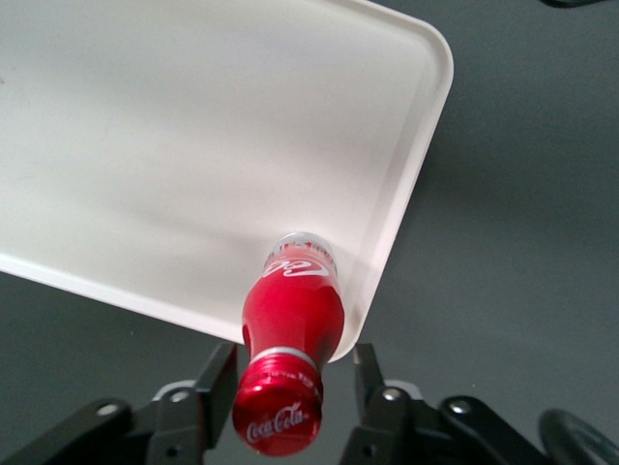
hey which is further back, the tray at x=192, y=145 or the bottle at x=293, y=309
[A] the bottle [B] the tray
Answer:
[B] the tray
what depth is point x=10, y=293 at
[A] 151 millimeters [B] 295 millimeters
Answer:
[B] 295 millimeters
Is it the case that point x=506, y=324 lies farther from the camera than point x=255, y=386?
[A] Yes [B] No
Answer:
[A] Yes
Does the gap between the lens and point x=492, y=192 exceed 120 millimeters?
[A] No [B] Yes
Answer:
[B] Yes
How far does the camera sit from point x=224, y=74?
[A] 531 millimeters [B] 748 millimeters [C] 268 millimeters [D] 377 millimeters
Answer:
[C] 268 millimeters
